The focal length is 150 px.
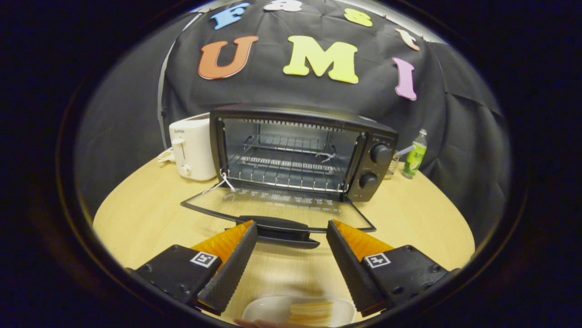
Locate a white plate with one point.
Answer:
[259,312]

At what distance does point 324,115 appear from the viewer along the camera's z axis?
0.20 metres

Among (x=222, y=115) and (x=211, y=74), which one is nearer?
(x=222, y=115)

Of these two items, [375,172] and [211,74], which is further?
[211,74]

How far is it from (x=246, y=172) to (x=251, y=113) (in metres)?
0.15

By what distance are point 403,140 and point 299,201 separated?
2.382 ft

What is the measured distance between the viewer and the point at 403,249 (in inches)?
2.50

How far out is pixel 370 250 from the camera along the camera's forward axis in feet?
0.26

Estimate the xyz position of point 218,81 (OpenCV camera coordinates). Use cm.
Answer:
(-34.7, -45.8, 49.3)

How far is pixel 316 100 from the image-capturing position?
1.804 feet

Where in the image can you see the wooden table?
[150, 214]

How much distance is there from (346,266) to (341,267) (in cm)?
1.1

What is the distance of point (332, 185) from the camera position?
0.30m

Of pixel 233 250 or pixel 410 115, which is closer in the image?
pixel 233 250

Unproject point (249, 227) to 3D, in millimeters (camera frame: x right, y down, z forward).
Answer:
(-43, 62, 128)

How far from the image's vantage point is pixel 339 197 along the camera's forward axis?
287 millimetres

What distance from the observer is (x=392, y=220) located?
244 mm

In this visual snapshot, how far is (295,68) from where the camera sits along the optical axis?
0.49 m

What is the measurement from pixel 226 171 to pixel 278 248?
18.8 cm
